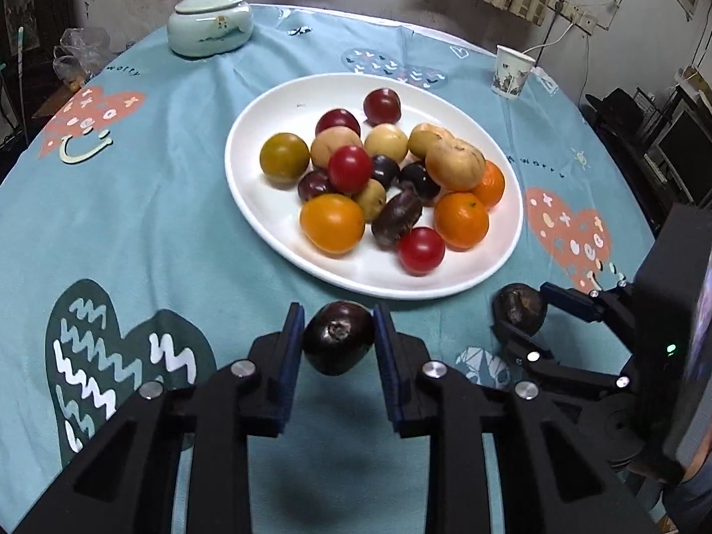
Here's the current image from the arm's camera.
<question>If a slot were cut just big enough for the orange-yellow tomato at pixel [332, 224] to pass through lying flat, could the pale green lidded jar also pass through it?</question>
<answer>No.</answer>
<question>Should the robot plan a narrower path for the red tomato at pixel [421, 250] than for the pale green lidded jar?</question>
<answer>Yes.</answer>
<question>Sliding a ruler held flat across the picture from its top edge downward, which of the olive-green fruit at pixel [285, 158] or the paper cup does the ruler reach first?</question>
<answer>The paper cup.</answer>
<question>If depth is the z coordinate along the optical axis, pointing away from the lens, is the depth of the olive-green fruit at pixel [285, 158] lower than that of the dark purple fruit at pixel [337, 338]?</question>
<answer>No.</answer>
<question>Swiping on a touchscreen showing this image from the paper cup straight over to the dark purple fruit at pixel [337, 338], would the swipe go left or right?</question>
<answer>Left.</answer>
<question>If you cut the photo vertically between the olive-green fruit at pixel [285, 158] and the paper cup, would the paper cup be on the right-hand piece?</question>
<answer>Yes.</answer>
